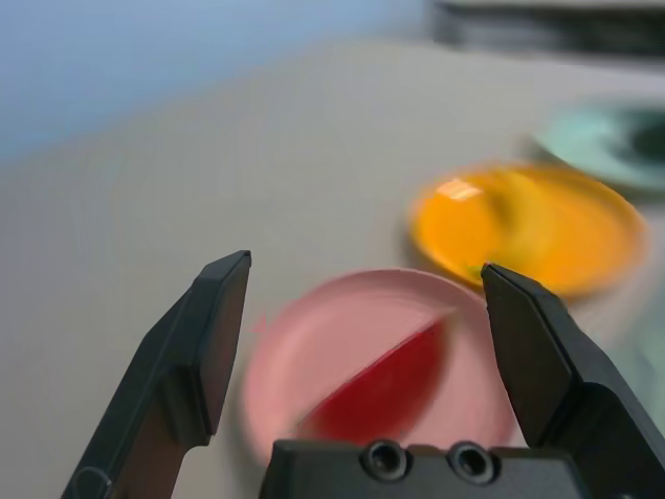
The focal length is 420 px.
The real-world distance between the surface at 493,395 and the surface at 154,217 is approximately 45.2 centimeters.
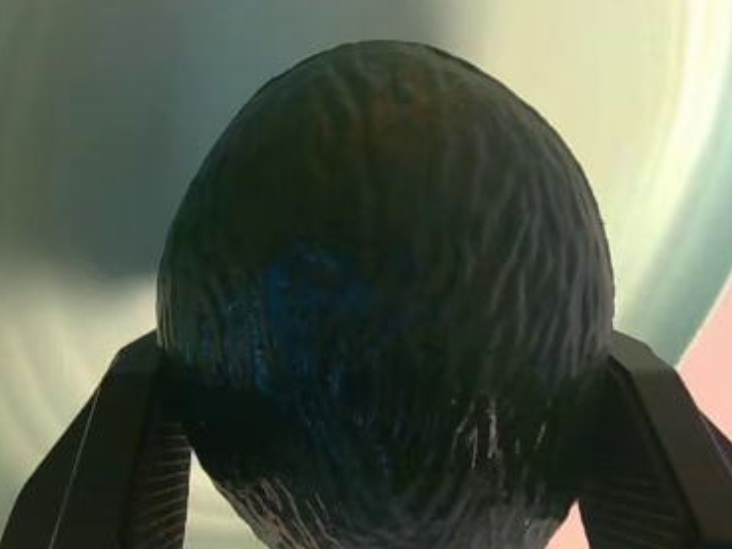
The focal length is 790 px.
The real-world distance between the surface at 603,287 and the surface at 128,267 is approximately 7.6 centimeters.
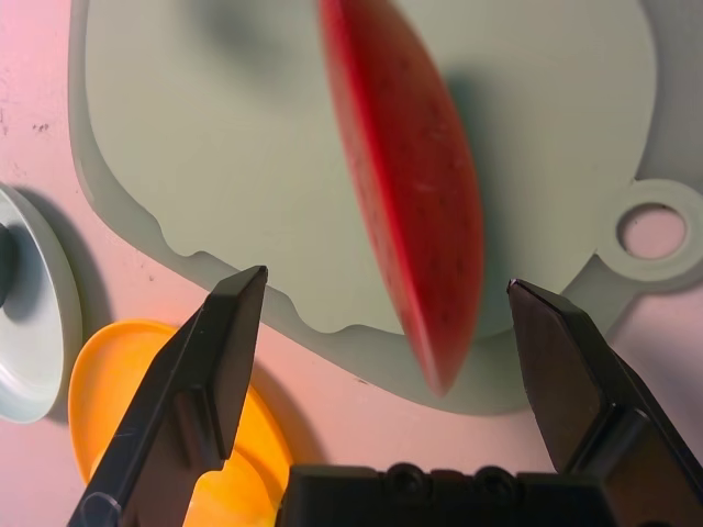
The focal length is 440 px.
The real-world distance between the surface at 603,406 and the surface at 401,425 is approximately 15.1 centimeters.
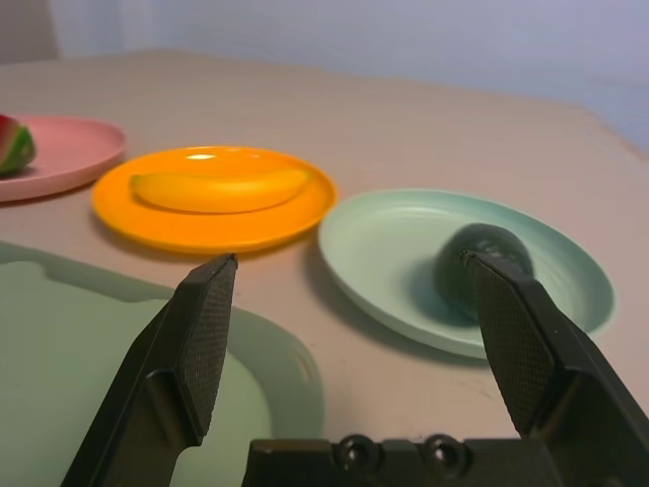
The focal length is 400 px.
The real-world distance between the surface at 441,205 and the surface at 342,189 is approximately 9.3 centimeters.
